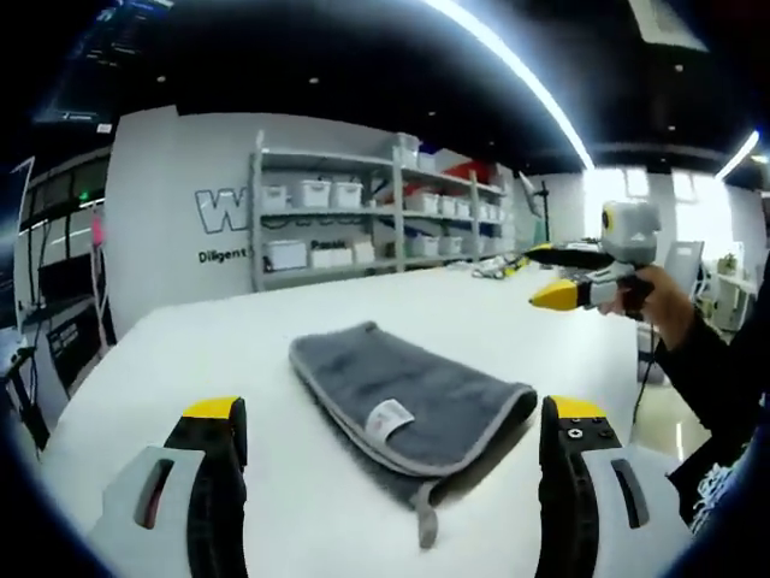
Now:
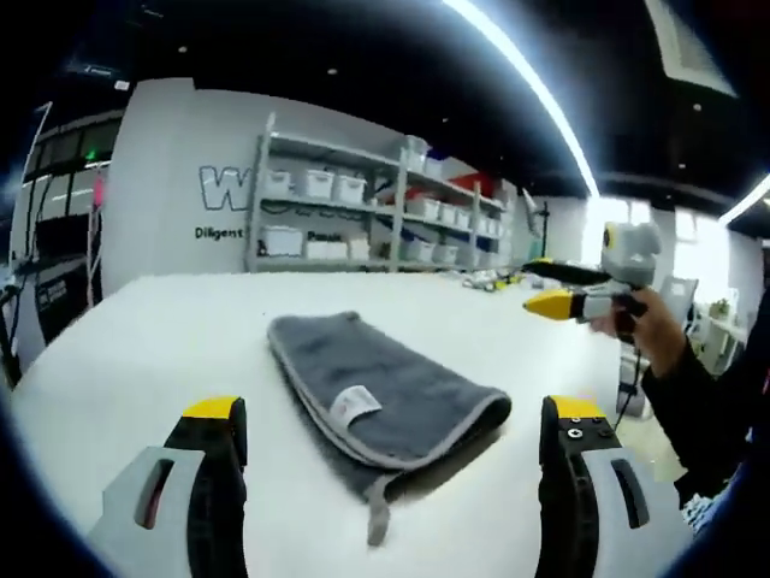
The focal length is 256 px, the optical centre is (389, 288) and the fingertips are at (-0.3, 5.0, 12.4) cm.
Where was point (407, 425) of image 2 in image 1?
[439, 432]
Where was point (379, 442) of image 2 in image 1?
[417, 452]
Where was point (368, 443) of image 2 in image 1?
[407, 455]
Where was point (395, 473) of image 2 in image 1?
[435, 480]
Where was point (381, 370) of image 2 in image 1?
[407, 379]
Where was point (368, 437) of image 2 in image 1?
[406, 449]
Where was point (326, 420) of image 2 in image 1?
[362, 437]
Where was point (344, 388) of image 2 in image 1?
[377, 404]
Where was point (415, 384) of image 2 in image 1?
[442, 389]
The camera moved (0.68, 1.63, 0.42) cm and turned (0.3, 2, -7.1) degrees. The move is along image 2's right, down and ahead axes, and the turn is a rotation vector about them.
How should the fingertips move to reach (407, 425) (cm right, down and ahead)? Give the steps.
Match in image 1: (439, 432)
Lens distortion: too large to triangulate
Estimated depth ≈ 19.1 cm
Right of the camera ≈ 1.5 cm
Down from the camera ≈ 11.4 cm
Offset = (right, down, depth) − fingertips = (1.5, 11.4, 19.1) − (-0.3, 5.0, 12.4) = (1.8, 6.4, 6.7) cm
Between the fingers? no
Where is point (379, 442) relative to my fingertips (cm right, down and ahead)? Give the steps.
Match in image 1: (417, 452)
Lens distortion: too large to triangulate
Estimated depth ≈ 16.5 cm
Right of the camera ≈ -0.7 cm
Down from the camera ≈ 11.4 cm
Offset = (right, down, depth) − fingertips = (-0.7, 11.4, 16.5) − (-0.3, 5.0, 12.4) = (-0.4, 6.4, 4.1) cm
Between the fingers? no
